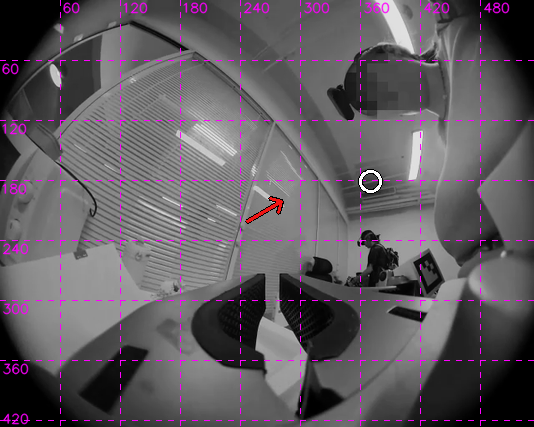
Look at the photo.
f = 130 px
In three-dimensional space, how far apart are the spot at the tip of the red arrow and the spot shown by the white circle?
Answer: The distance is about 3.16 m.
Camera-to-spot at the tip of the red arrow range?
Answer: About 1.11 m.
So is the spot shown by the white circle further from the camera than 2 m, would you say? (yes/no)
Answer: Yes
